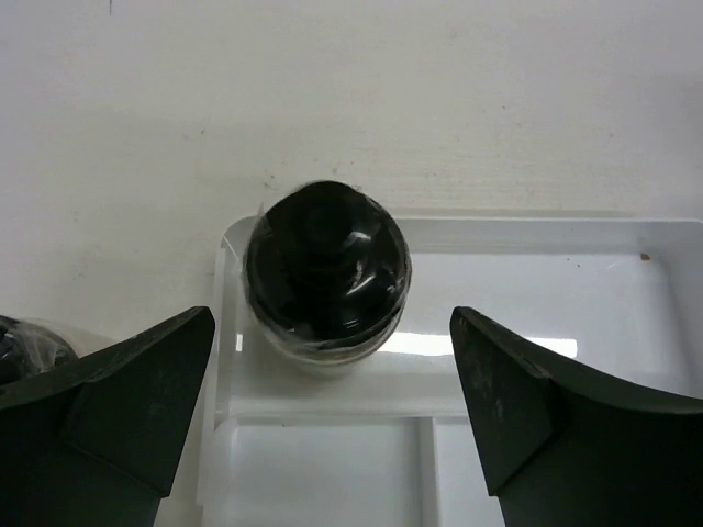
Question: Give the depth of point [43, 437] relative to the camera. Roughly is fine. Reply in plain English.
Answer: From where the picture was taken, point [43, 437] is about 3 inches away.

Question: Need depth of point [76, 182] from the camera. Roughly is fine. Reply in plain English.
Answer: From the viewpoint of this photo, point [76, 182] is 11 inches away.

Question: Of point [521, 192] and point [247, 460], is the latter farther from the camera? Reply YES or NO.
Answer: NO.

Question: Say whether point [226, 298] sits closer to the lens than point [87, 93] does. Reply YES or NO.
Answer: YES.

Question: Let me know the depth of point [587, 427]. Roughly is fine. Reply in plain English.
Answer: The estimated depth of point [587, 427] from the camera is 3 inches.

